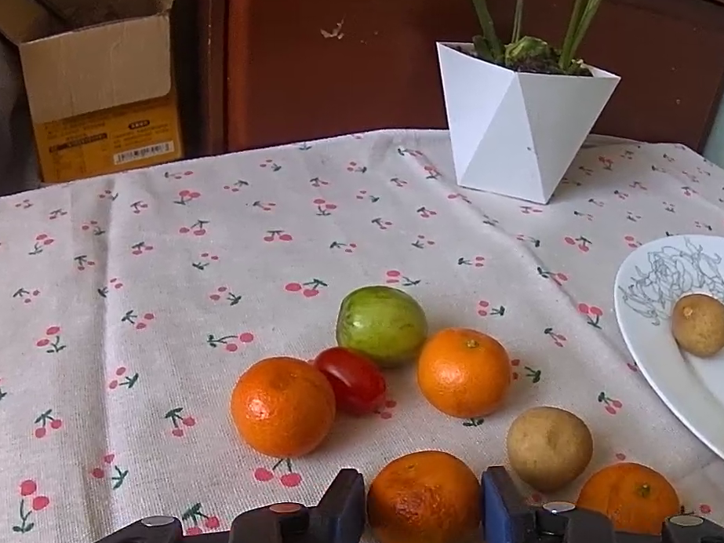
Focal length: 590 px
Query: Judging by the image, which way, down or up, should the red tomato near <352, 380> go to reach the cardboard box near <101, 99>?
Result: up
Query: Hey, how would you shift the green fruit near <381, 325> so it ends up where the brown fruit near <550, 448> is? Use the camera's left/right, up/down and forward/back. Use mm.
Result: 53 millimetres right, then 38 millimetres down, then 30 millimetres back
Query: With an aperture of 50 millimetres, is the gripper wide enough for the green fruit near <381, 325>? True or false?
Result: true
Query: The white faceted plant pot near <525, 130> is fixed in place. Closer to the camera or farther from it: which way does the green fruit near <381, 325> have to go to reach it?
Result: farther
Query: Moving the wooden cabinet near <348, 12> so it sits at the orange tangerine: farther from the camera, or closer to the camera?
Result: closer
